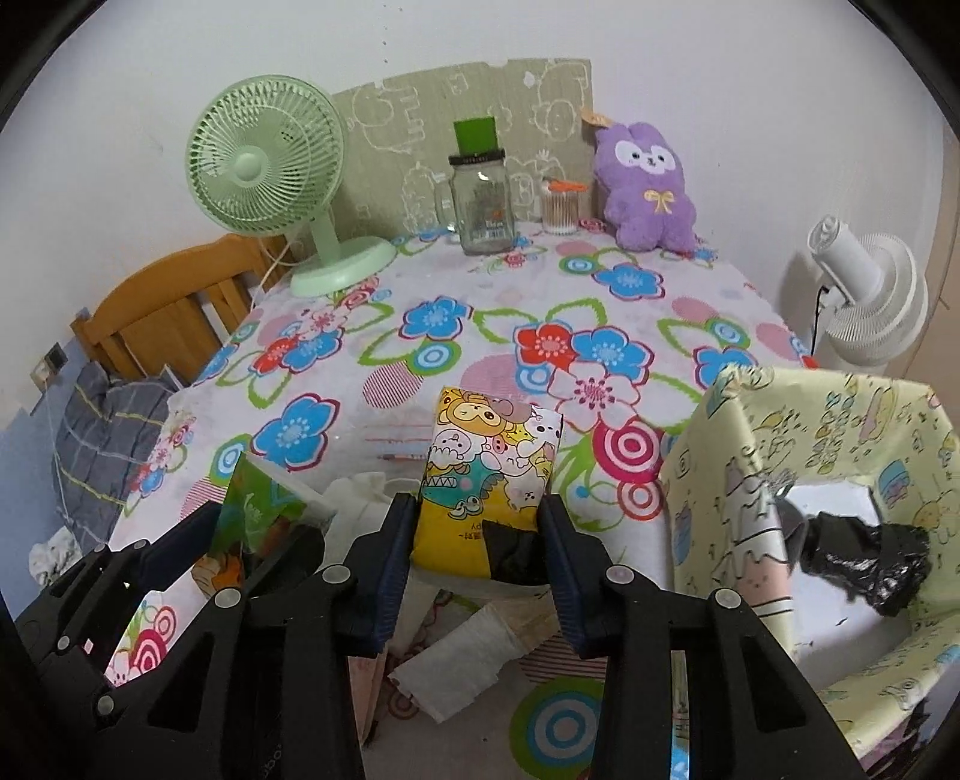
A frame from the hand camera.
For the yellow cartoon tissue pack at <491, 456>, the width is 4 centimeters.
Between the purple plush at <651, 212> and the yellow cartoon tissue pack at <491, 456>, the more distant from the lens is the purple plush.
